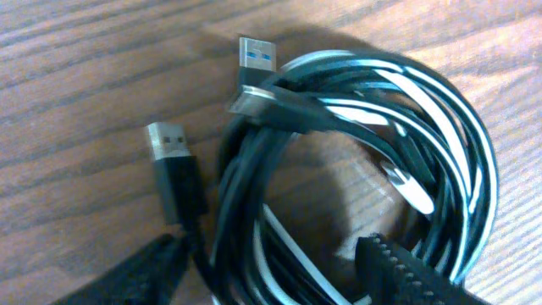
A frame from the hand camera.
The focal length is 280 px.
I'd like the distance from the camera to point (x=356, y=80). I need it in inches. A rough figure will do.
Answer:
4 in.
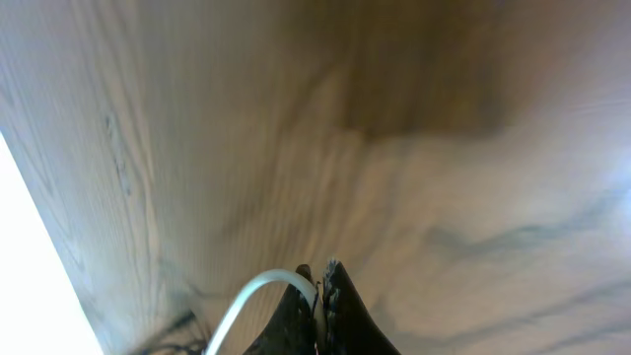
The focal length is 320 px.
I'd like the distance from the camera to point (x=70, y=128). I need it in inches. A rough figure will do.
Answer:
12 in.
